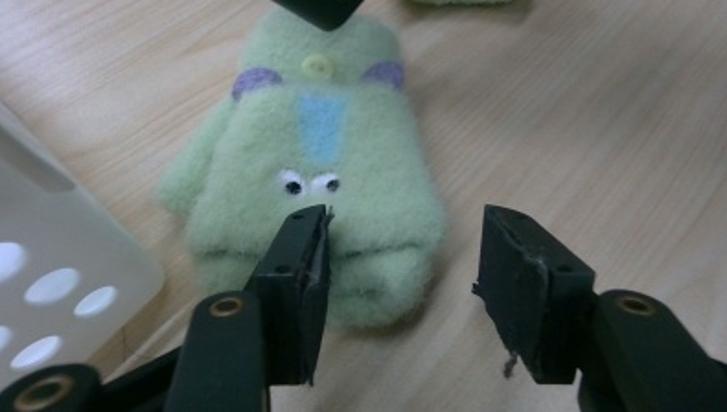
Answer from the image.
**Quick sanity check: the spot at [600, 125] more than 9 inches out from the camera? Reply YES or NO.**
NO.

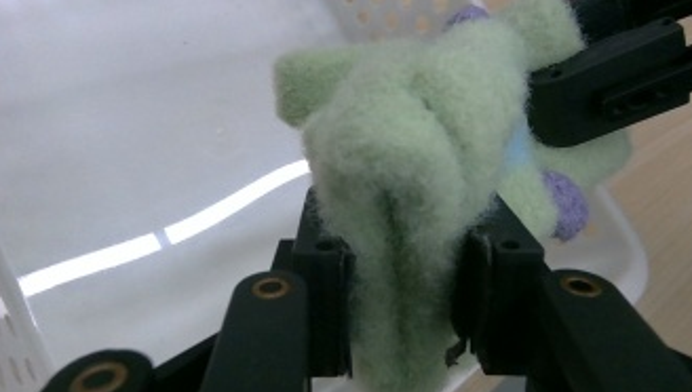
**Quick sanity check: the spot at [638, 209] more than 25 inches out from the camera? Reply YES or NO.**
NO.

